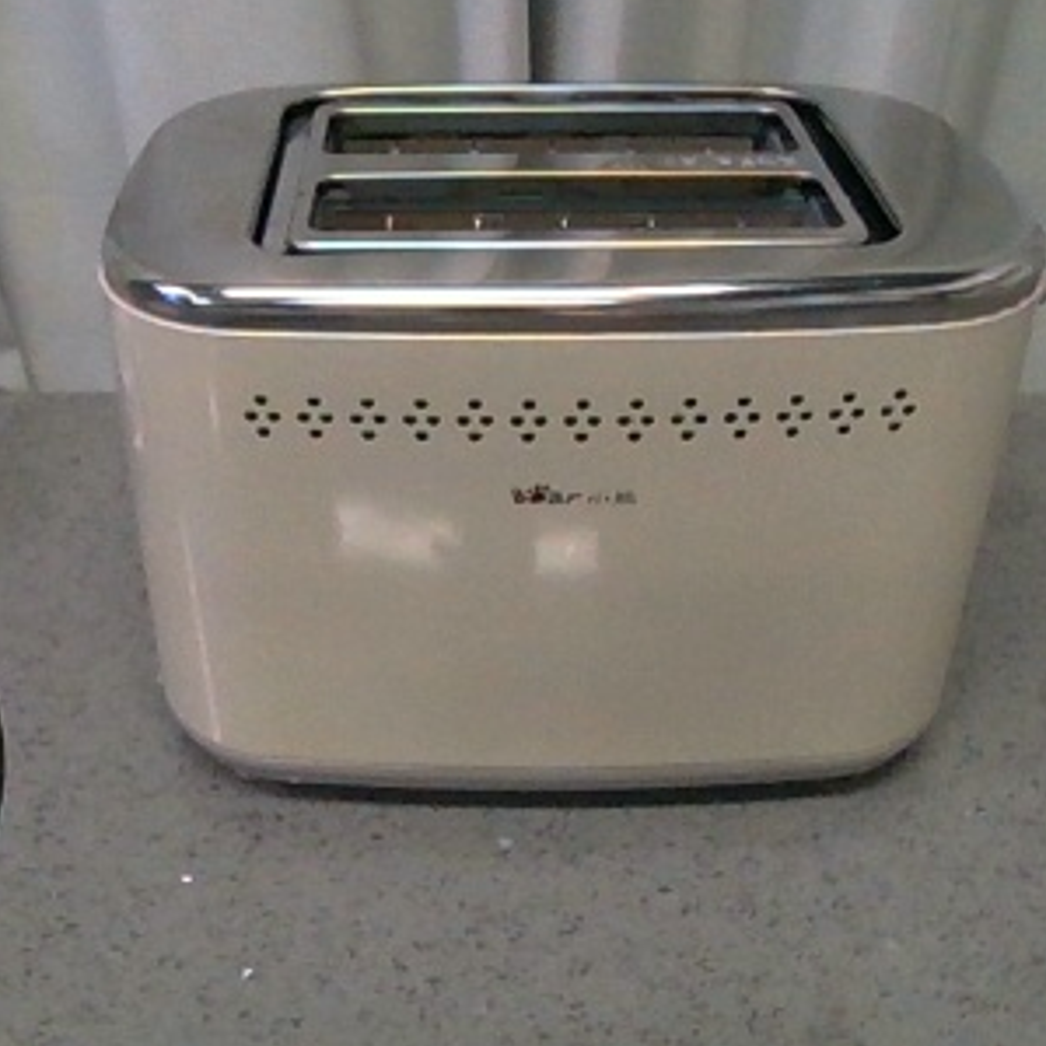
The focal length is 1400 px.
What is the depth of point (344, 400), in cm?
34.7
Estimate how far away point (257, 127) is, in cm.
42.8
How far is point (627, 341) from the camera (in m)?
0.34
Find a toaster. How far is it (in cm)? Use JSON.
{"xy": [564, 414], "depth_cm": 34.7}
